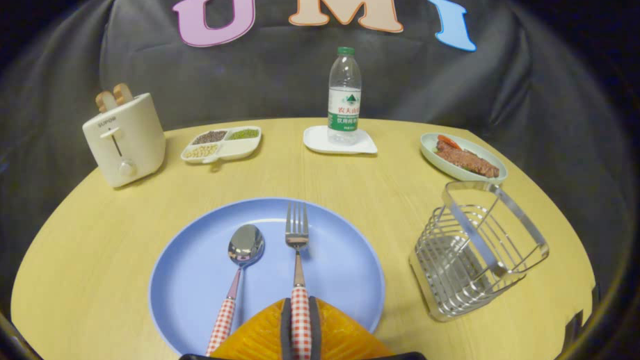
<question>Could you figure out which of the pale oval dish at (463, 158) and the blue plate at (341, 265) is farther away?</question>
<answer>pale oval dish</answer>
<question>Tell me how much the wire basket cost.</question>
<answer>Can't tell from the photo.</answer>
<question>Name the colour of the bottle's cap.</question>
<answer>The bottle's cap is green.</answer>
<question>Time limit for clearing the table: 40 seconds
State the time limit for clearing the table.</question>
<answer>40 seconds</answer>
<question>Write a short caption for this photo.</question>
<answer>A gripper reaches over a table set with a plate, cutlery, a bottle, a toaster and dishes of food.</answer>
<question>From the camera's viewpoint, is the spoon at (242, 260) closer in than the cream toaster at (124, 139)? Reply YES or NO.</question>
<answer>YES</answer>
